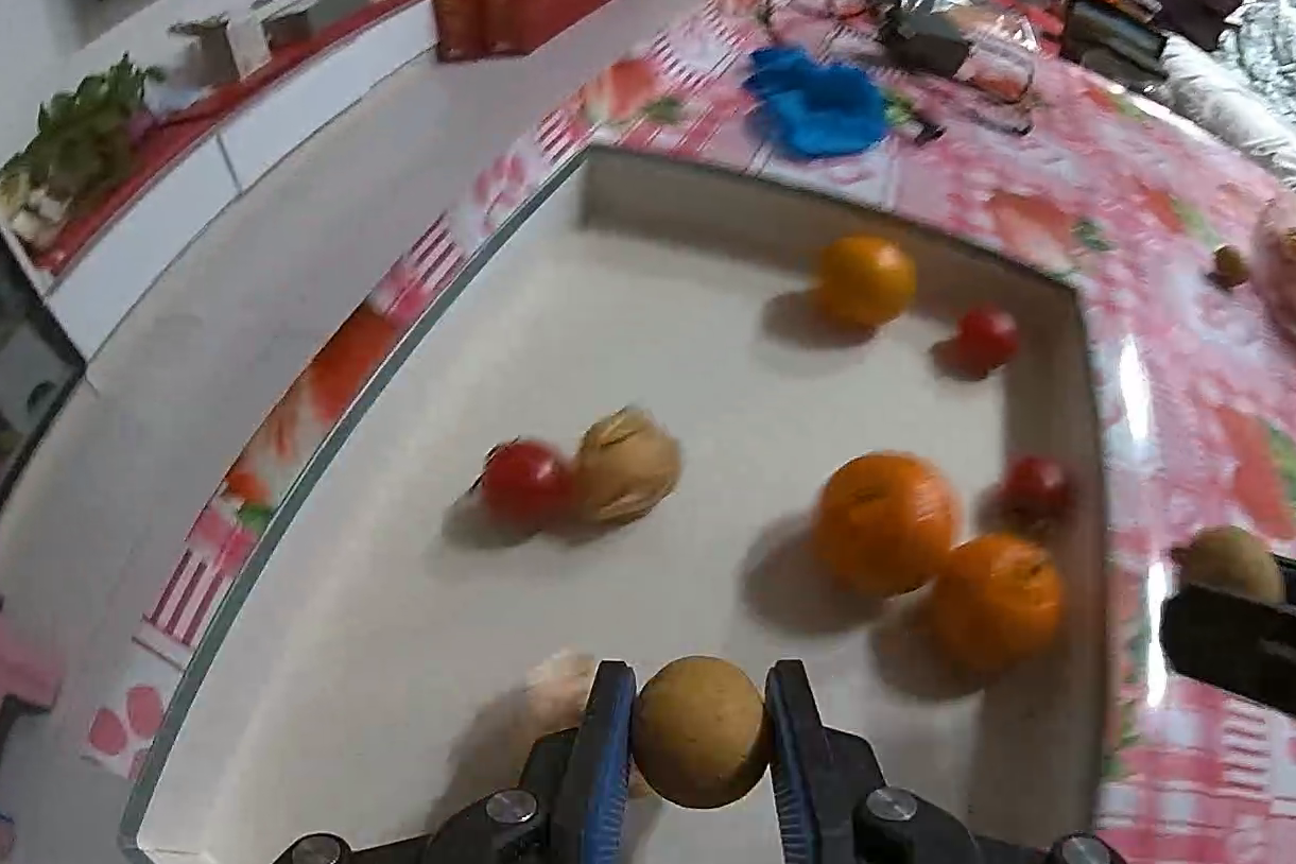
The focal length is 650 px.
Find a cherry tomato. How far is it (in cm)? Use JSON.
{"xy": [528, 477], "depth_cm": 16.5}
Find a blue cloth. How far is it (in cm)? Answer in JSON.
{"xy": [822, 107], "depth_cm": 32.4}
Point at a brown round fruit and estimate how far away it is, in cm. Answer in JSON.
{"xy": [698, 721], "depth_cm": 10.3}
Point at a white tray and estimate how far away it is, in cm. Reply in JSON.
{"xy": [350, 696], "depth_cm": 15.2}
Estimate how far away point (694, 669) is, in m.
0.11
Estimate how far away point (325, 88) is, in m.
1.25
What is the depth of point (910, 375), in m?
0.22
